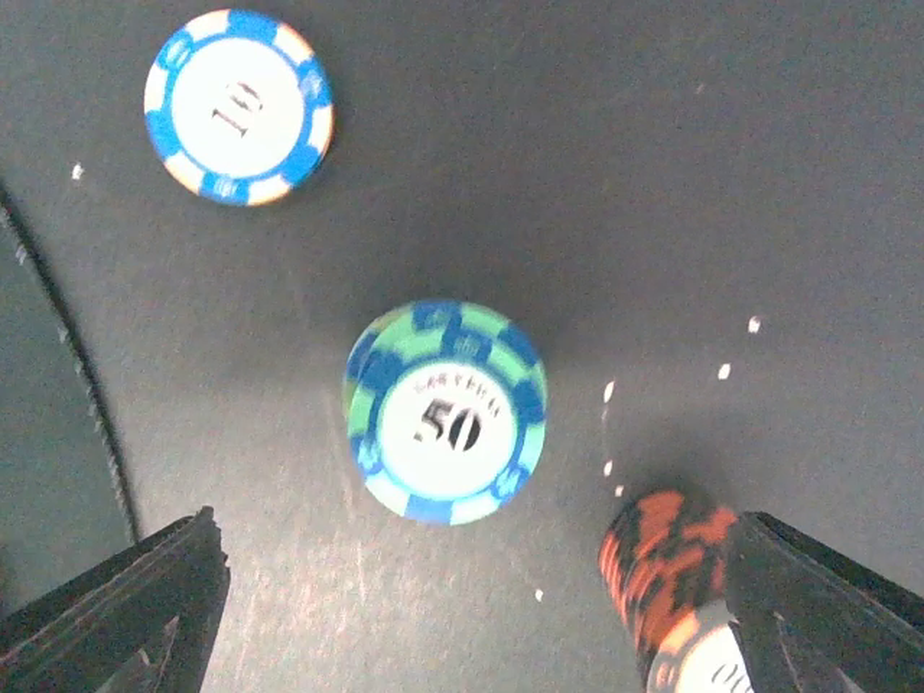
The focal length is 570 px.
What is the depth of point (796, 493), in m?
0.150
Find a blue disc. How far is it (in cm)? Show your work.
Position in the image: (238, 107)
Opposite edges: (145, 108), (332, 108)
Apparent size = 332 - 145 = 187 px
Physical size ≈ 4.0 cm
Distance = focal length * physical size / apparent size = 570 * 4.0 / 187 = 12.2 cm
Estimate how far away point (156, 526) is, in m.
0.141
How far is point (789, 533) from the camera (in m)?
0.081
